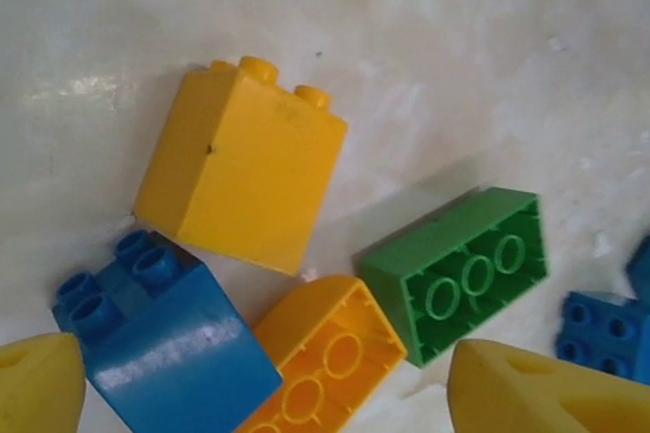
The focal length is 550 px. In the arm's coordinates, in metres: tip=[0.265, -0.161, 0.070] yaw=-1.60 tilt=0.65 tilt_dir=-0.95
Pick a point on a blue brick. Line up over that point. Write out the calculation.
Blue brick: at (174, 362)
Where the gripper would land: (204, 318)
Gap right in the picture ≈ -0.007 m
Gap up in the picture ≈ -0.008 m
Picture right, in the arm's axes = (cos(yaw), sin(yaw)) = (cos(-1.60), sin(-1.60)) = (-0.029, -1.000)
Picture up, in the arm's axes = (-sin(yaw), cos(yaw)) = (1.000, -0.029)
Move = gap right × picture right + gap up × picture up = -0.007 × (-0.029, -1.000) + (-0.008) × (1.000, -0.029) = (-0.008, 0.007) m
Goal = tip + move = (0.265, -0.161) + (-0.008, 0.007) = (0.257, -0.154) m
Distance to move = √((-0.008)² + 0.007²) = 0.011 m
Lined up already (within 0.02 m)? 0.011 < 0.02, so yes
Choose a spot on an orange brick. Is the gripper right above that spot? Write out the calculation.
Orange brick: at (313, 382)
Where the gripper would land: (204, 318)
Gap right in the picture ≈ 0.037 m
Gap up in the picture ≈ -0.028 m
Picture right, in the arm's axes = (cos(yaw), sin(yaw)) = (cos(-1.60), sin(-1.60)) = (-0.029, -1.000)
Picture up, in the arm's axes = (-sin(yaw), cos(yaw)) = (1.000, -0.029)
Move = gap right × picture right + gap up × picture up = 0.037 × (-0.029, -1.000) + (-0.028) × (1.000, -0.029) = (-0.029, -0.036) m
Goal = tip + move = (0.265, -0.161) + (-0.029, -0.036) = (0.236, -0.197) m
Distance to move = √((-0.029)² + (-0.036)²) = 0.046 m
Lined up (within 0.02 m)? 0.046 ≥ 0.02, so no
